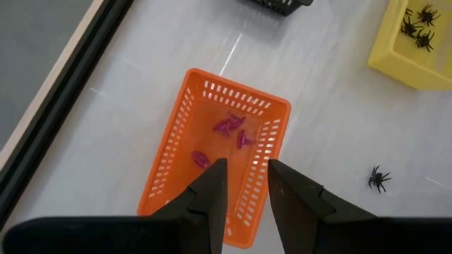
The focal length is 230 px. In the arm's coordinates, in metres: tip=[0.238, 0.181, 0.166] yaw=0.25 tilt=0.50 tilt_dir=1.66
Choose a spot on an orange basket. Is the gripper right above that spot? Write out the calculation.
Orange basket: at (210, 96)
Where the gripper would land: (224, 165)
Gap right in the image ≈ -0.019 m
Gap up in the image ≈ 0.080 m
Image right, in the arm's axes = (cos(yaw), sin(yaw)) = (cos(0.25), sin(0.25)) = (0.969, 0.247)
Image up, in the arm's axes = (-sin(yaw), cos(yaw)) = (-0.247, 0.969)
Move = gap right × image right + gap up × image up = -0.019 × (0.969, 0.247) + 0.080 × (-0.247, 0.969) = (-0.038, 0.073) m
New position = tip + move = (0.238, 0.181) + (-0.038, 0.073) = (0.200, 0.254) m
Length of the move = √((-0.038)² + 0.073²) = 0.082 m
Lined up (within 0.02 m)? 0.082 ≥ 0.02, so no
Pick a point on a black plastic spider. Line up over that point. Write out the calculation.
Black plastic spider: at (377, 179)
Where the gripper would land: (224, 165)
Gap right in the image ≈ 0.203 m
Gap up in the image ≈ -0.019 m
Image right, in the arm's axes = (cos(yaw), sin(yaw)) = (cos(0.25), sin(0.25)) = (0.969, 0.247)
Image up, in the arm's axes = (-sin(yaw), cos(yaw)) = (-0.247, 0.969)
Move = gap right × image right + gap up × image up = 0.203 × (0.969, 0.247) + (-0.019) × (-0.247, 0.969) = (0.201, 0.032) m
New position = tip + move = (0.238, 0.181) + (0.201, 0.032) = (0.439, 0.213) m
Length of the move = √(0.201² + 0.032²) = 0.204 m
Lined up before moving (within 0.02 m)? 0.204 ≥ 0.02, so no
